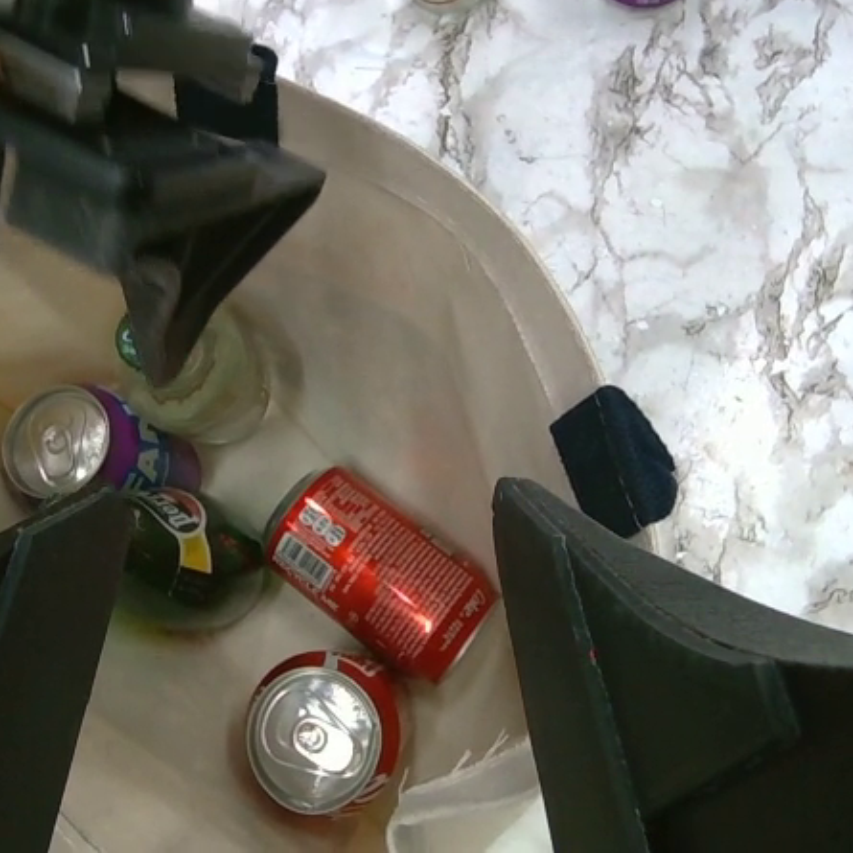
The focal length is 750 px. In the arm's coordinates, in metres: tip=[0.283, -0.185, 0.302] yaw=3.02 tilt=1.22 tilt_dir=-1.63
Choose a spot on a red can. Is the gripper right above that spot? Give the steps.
Red can: pixel (411, 599)
Spot straight below the gripper: (404, 598)
Error right in the image ~ 0.003 m
Error up in the image ~ -0.001 m
Image right, in the arm's axes = (cos(yaw), sin(yaw)) = (cos(3.02), sin(3.02)) = (-0.993, 0.121)
Image up, in the arm's axes = (-sin(yaw), cos(yaw)) = (-0.121, -0.993)
Move = error right * image right + error up * image up = 0.003 * (-0.993, 0.121) + (-0.001) * (-0.121, -0.993) = (-0.003, 0.001) m
New position = tip + move = (0.283, -0.185) + (-0.003, 0.001) = (0.280, -0.184) m
Distance to move = sqrt((-0.003)**2 + 0.001**2) = 0.003 m
Lined up (within 0.02 m)? 0.003 < 0.02, so yes
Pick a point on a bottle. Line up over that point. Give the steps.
Bottle: pixel (215, 401)
Spot straight below the gripper: (404, 598)
Error right in the image ~ -0.092 m
Error up in the image ~ 0.098 m
Image right, in the arm's axes = (cos(yaw), sin(yaw)) = (cos(3.02), sin(3.02)) = (-0.993, 0.121)
Image up, in the arm's axes = (-sin(yaw), cos(yaw)) = (-0.121, -0.993)
Move = error right * image right + error up * image up = -0.092 * (-0.993, 0.121) + 0.098 * (-0.121, -0.993) = (0.079, -0.108) m
New position = tip + move = (0.283, -0.185) + (0.079, -0.108) = (0.362, -0.293) m
Distance to move = sqrt(0.079**2 + (-0.108)**2) = 0.134 m
Lined up to begin with (within 0.02 m)? 0.134 >= 0.02, so no
